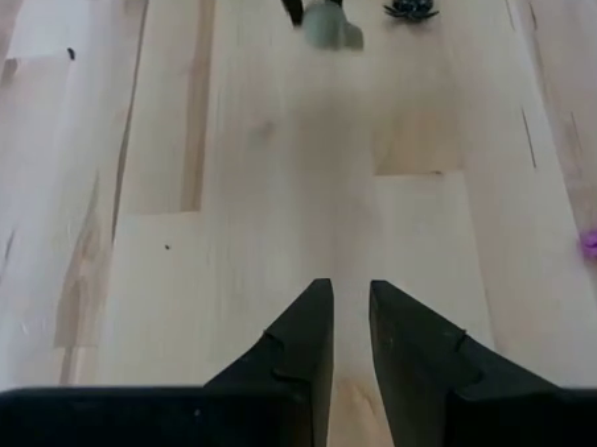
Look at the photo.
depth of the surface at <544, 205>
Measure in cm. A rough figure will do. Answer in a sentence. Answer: Relative to the camera, the surface at <544, 205> sits at a depth of 20 centimetres.
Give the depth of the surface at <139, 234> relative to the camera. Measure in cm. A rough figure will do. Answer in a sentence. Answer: The distance between the lens and the surface at <139, 234> is 21 centimetres.
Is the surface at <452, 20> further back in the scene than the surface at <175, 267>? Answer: yes
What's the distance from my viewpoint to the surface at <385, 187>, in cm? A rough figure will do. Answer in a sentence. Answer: The surface at <385, 187> has a depth from the camera of 21 centimetres.
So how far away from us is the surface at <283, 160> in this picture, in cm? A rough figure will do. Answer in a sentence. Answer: The photo places the surface at <283, 160> at a depth of 22 centimetres.
